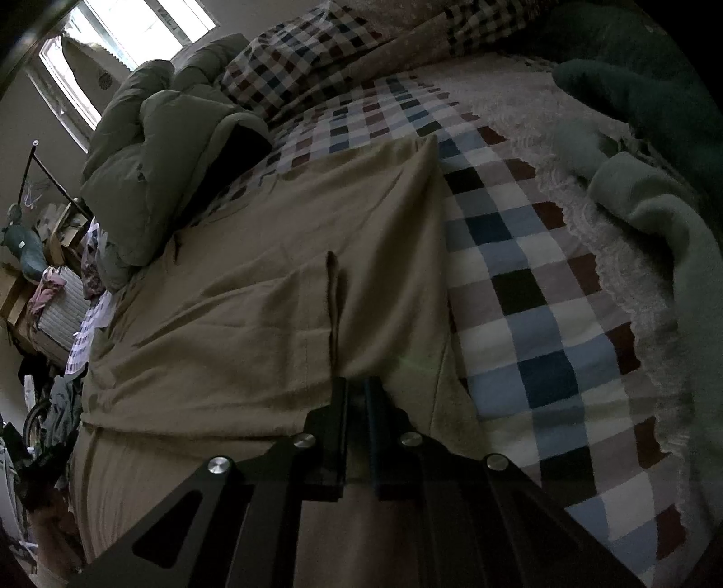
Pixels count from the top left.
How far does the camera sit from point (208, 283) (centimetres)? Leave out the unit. 21.4
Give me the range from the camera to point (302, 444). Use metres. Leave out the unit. 0.079
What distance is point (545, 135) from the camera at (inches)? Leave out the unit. 6.0
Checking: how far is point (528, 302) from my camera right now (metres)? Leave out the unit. 0.115
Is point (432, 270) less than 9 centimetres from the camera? no
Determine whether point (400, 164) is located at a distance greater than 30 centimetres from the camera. no
